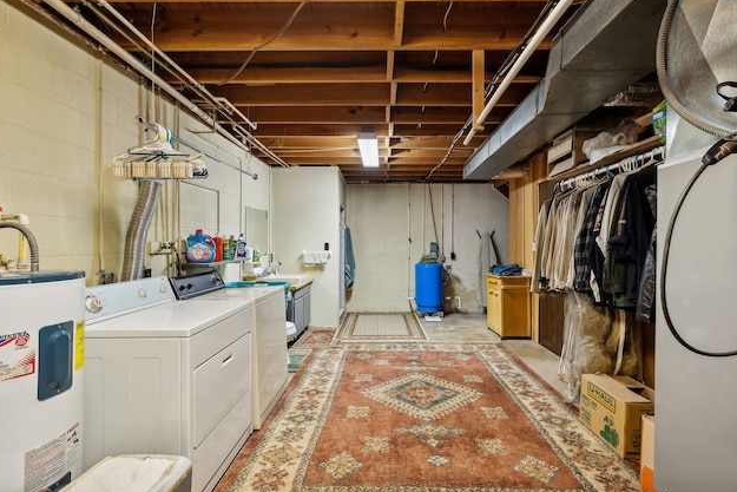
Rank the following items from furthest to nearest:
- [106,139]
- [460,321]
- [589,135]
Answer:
[460,321]
[589,135]
[106,139]

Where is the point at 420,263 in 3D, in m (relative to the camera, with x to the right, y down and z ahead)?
(0.88, 0.30, 5.89)

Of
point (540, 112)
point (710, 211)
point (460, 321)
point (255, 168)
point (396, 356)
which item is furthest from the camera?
point (460, 321)

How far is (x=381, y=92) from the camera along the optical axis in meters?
2.97

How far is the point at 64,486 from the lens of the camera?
1162mm

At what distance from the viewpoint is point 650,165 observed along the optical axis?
7.21 ft

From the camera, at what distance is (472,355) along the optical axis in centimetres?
379

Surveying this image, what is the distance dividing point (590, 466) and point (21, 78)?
3.40 meters

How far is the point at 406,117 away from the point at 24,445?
3.35 metres

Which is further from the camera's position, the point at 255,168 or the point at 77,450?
the point at 255,168

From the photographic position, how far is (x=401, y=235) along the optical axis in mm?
6617

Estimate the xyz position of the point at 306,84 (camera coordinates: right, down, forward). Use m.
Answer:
(-0.53, -1.37, 2.96)

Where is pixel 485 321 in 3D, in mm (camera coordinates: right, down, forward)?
(1912, 1236, 5690)

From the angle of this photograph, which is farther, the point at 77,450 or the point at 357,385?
the point at 357,385

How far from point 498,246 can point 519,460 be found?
16.3 ft

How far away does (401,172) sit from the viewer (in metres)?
5.93

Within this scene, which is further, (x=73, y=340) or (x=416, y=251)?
(x=416, y=251)

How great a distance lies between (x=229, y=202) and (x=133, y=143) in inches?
56.9

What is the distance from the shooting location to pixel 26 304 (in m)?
1.06

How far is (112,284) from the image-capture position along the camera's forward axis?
1.72m

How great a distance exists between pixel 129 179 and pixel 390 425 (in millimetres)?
2326

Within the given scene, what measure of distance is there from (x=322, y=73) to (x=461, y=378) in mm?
2784

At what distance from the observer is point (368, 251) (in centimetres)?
662
